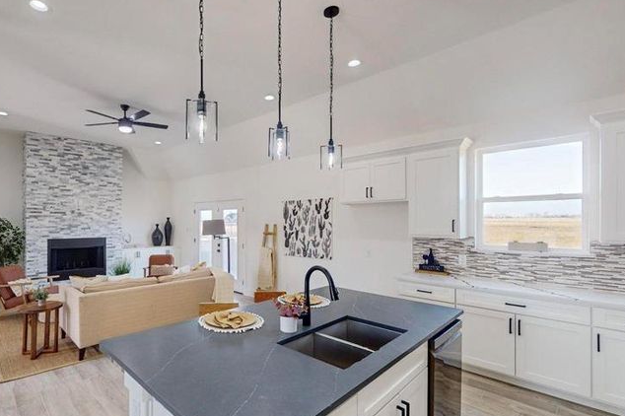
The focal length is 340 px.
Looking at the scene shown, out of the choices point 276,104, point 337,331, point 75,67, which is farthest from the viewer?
point 276,104

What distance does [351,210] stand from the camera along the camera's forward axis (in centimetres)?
521

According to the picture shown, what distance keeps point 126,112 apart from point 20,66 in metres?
1.47

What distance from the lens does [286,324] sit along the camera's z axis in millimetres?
1866

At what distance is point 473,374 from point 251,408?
10.4ft

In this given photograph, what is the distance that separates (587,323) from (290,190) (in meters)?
4.40

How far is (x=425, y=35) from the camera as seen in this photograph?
3.03 m

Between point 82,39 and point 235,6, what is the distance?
1.63m

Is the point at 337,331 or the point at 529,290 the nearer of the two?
the point at 337,331

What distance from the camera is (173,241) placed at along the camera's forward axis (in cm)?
891

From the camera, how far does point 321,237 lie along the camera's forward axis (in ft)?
18.2

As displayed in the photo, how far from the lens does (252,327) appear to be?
1934 mm

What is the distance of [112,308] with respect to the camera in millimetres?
3820

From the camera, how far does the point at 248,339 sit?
178cm

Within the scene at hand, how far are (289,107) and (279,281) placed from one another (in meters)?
3.13

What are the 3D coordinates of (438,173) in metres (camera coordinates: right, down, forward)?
(1.45, -0.38, 4.00)

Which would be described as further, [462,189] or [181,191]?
[181,191]

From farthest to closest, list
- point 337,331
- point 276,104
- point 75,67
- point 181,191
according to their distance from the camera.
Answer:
point 181,191 → point 276,104 → point 75,67 → point 337,331

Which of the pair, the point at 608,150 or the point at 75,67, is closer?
the point at 608,150

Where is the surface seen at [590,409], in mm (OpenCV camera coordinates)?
(2333, 1709, 2848)

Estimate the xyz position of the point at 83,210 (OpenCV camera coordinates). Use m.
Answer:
(-5.02, 0.07, 7.22)

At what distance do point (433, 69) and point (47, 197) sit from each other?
24.6 feet

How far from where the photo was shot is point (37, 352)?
3758 mm
